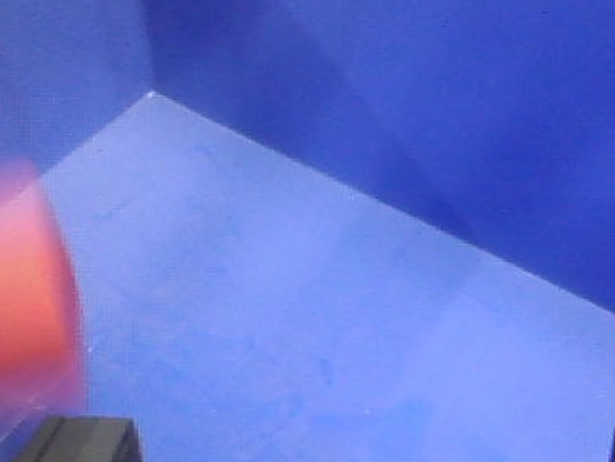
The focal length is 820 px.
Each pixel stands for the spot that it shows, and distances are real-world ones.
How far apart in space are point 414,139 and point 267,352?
0.126 metres

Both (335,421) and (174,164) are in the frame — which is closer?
(335,421)

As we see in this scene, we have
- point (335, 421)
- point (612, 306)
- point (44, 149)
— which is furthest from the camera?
point (44, 149)

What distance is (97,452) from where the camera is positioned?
4.02 inches

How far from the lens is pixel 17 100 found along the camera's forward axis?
0.415 meters

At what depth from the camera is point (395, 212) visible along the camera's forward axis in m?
0.447

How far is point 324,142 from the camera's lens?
0.443 meters

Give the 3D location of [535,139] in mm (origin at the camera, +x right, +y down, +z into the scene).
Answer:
(101, -41, 361)

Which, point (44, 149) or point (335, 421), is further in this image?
point (44, 149)

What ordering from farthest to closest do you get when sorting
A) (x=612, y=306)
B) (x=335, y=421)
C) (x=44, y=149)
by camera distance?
(x=44, y=149) → (x=612, y=306) → (x=335, y=421)

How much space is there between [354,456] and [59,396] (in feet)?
0.421

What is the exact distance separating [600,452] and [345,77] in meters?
0.211

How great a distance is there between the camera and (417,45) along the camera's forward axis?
368 millimetres

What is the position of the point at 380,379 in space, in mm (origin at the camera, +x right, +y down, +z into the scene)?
(34, 69, 378)

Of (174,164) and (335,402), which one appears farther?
(174,164)

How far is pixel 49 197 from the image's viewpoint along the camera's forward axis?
44.7cm

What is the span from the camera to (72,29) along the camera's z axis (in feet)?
1.394

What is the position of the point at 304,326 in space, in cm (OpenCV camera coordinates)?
(-0.2, 4.6, 39.7)

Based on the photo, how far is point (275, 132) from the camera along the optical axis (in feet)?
1.517

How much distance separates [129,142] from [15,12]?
105 mm

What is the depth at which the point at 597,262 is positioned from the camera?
1.260 feet

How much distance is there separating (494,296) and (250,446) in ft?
0.473

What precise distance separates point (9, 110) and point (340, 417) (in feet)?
0.710
